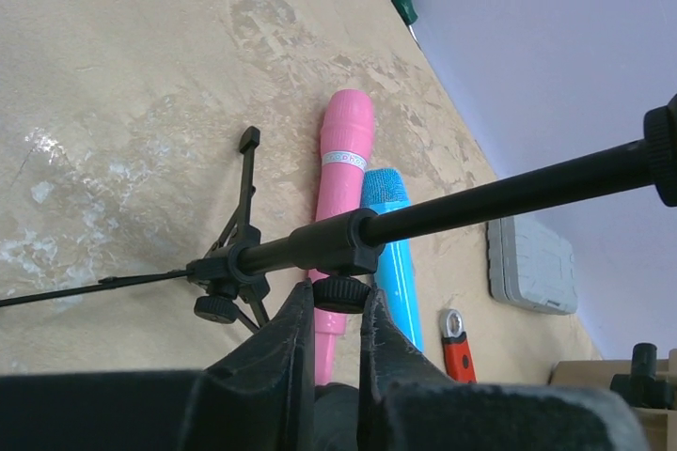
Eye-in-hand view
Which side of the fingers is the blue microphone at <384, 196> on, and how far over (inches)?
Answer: Right by 1.0 inches
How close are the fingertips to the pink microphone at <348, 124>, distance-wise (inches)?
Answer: 8.2 inches
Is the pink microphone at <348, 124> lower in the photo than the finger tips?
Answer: No
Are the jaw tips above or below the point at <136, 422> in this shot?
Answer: Above
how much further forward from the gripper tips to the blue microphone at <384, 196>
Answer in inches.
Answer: 6.4 inches
